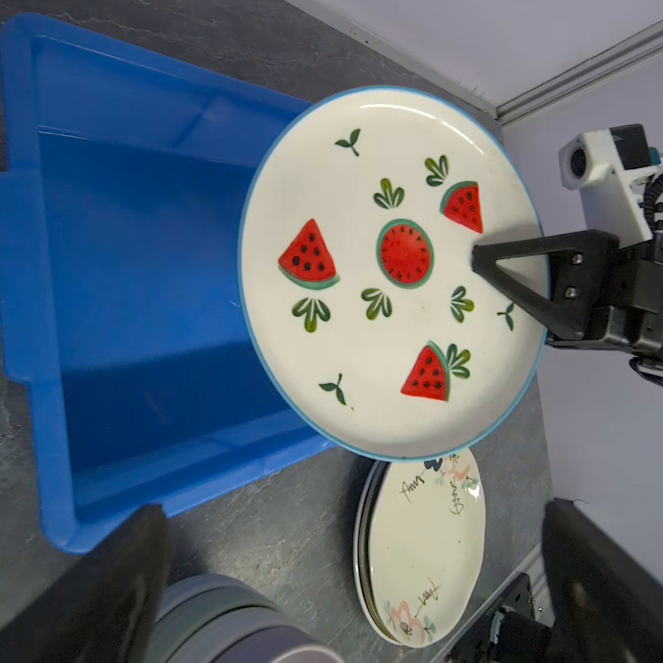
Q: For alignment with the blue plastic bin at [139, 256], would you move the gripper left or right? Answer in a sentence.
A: Relative to the end effector, the blue plastic bin at [139, 256] falls on the left.
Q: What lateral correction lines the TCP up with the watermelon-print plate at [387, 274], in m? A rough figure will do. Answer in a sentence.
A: For the fingers to line up with the watermelon-print plate at [387, 274], the hand should shift 0.03 m right.
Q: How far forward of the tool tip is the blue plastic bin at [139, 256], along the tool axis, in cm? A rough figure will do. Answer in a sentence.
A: Depth-wise, along the approach, the blue plastic bin at [139, 256] lies in front of the fingers by 22 cm.
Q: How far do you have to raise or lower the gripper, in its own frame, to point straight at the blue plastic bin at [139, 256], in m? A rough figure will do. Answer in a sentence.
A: The gripper's vertical error to the blue plastic bin at [139, 256], expressed in its own frame, is 0.02 m down.
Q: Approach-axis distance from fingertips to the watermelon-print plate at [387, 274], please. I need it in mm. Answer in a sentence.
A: Looking down the gripper's axis, the fingertips are behind the watermelon-print plate at [387, 274] by 165 mm.
